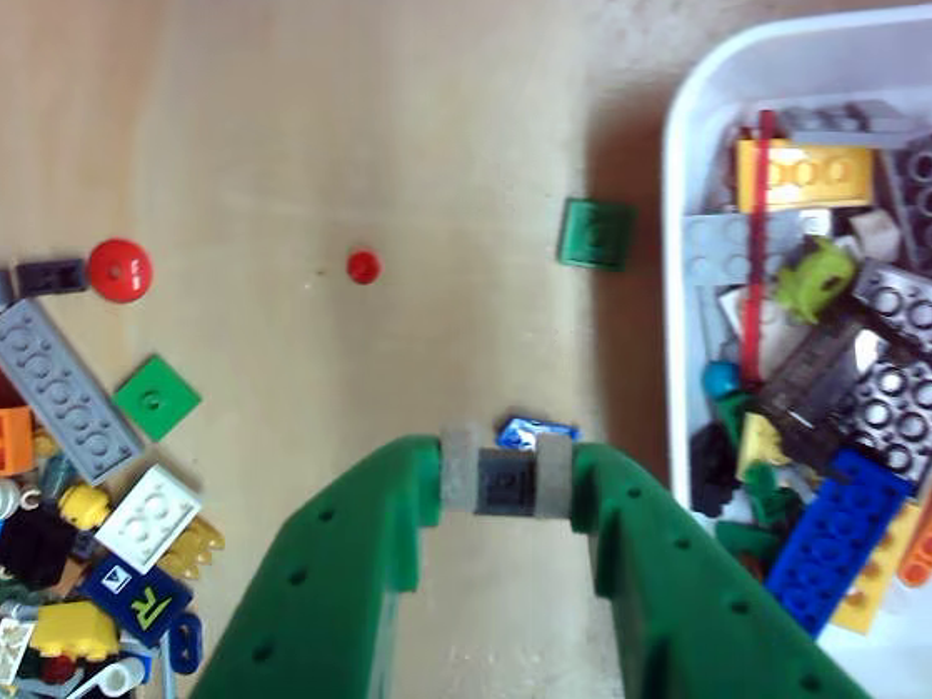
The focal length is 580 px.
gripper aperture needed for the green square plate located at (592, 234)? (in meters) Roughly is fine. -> The green square plate located at (592, 234): about 0.02 meters.
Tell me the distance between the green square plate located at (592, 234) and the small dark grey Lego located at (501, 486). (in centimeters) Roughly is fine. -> I get 7 centimeters.
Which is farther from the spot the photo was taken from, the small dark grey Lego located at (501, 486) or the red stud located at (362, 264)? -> The red stud is the farther one.
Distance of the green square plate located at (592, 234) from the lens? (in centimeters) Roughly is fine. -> About 15 centimeters.
